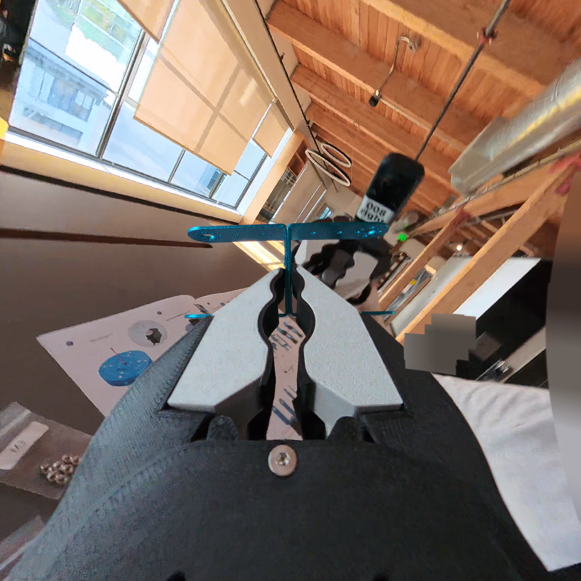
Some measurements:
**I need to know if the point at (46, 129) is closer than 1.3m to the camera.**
no

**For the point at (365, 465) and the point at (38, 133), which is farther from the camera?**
The more distant is the point at (38, 133).

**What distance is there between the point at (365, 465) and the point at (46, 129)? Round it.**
4.1m or so.

